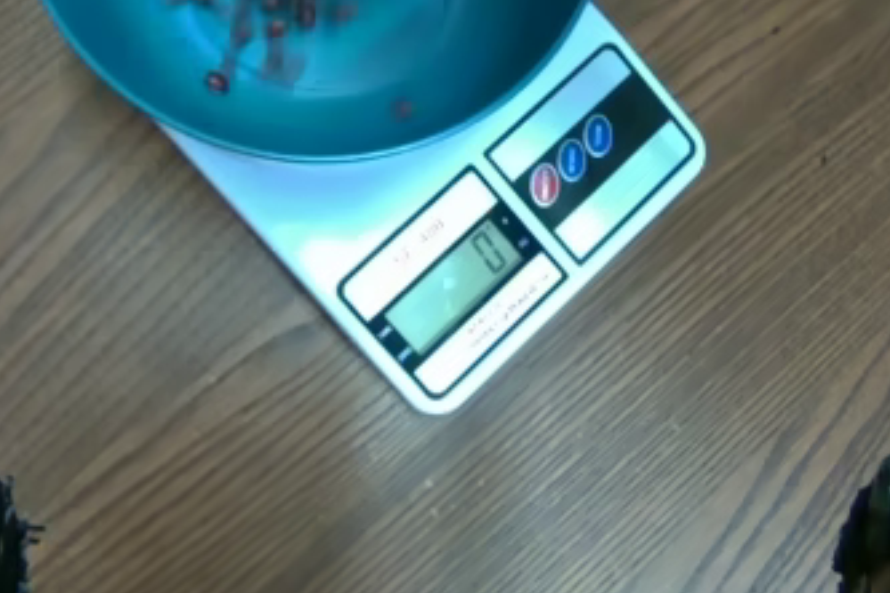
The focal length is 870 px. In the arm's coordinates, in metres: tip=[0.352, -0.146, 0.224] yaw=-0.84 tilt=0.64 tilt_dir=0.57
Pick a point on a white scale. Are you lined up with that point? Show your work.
White scale: at (439, 241)
Spot straight below the gripper: (365, 419)
Error right in the image: about 0.024 m
Error up in the image: about 0.064 m
Image right, in the arm's axes = (cos(yaw), sin(yaw)) = (cos(-0.84), sin(-0.84)) = (0.667, -0.745)
Image up, in the arm's axes = (-sin(yaw), cos(yaw)) = (0.745, 0.667)
Move = error right * image right + error up * image up = 0.024 * (0.667, -0.745) + 0.064 * (0.745, 0.667) = (0.064, 0.025) m
Target = tip + move = (0.352, -0.146) + (0.064, 0.025) = (0.416, -0.121) m
Length of the move = sqrt(0.064^2 + 0.025^2) = 0.069 m
Lined up (within 0.02 m)? 0.069 >= 0.02, so no
